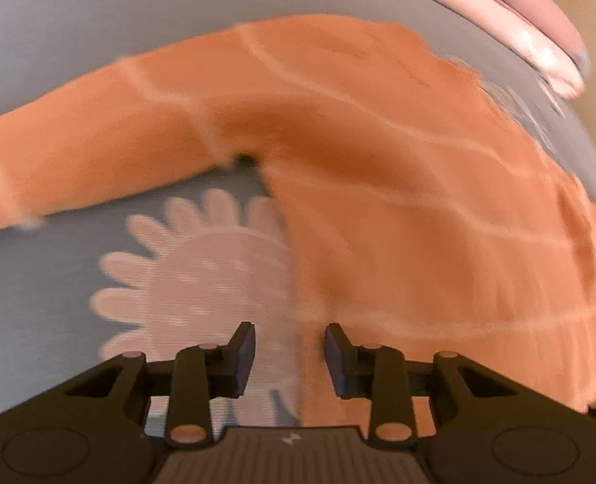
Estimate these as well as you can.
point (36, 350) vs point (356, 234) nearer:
point (36, 350)
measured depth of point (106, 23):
216mm
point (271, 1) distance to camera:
316mm
